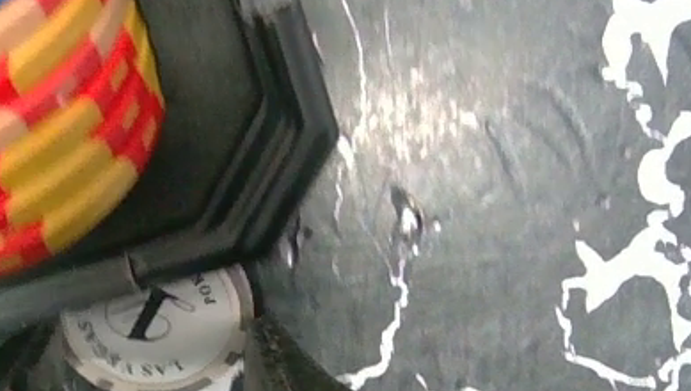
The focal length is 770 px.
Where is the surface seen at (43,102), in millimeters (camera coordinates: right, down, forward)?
(-28, -9, 69)

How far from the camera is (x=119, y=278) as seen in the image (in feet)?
0.28

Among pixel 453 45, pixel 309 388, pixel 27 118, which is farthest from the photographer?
pixel 453 45

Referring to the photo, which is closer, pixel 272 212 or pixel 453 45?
pixel 272 212

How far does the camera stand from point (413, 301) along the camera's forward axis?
0.15m

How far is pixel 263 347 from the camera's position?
0.400 feet

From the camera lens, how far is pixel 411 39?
0.14 m

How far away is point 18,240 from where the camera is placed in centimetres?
7.2

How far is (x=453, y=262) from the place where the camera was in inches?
6.04

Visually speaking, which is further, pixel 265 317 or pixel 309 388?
pixel 265 317

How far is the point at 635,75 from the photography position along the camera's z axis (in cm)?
14.5

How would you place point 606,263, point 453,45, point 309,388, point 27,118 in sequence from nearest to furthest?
point 27,118 → point 309,388 → point 453,45 → point 606,263

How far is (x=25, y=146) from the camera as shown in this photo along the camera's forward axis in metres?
0.07

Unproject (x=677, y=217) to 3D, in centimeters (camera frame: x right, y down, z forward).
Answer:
(6.0, 0.5, 15.8)

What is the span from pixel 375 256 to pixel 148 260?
7.0 centimetres

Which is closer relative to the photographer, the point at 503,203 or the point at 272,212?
the point at 272,212

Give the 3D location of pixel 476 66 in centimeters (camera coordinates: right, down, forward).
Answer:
(2.1, -2.2, 14.0)

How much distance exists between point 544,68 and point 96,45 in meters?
0.09

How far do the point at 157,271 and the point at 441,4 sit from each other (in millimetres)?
73

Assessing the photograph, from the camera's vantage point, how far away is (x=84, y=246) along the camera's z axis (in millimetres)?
85

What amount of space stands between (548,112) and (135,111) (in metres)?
0.09
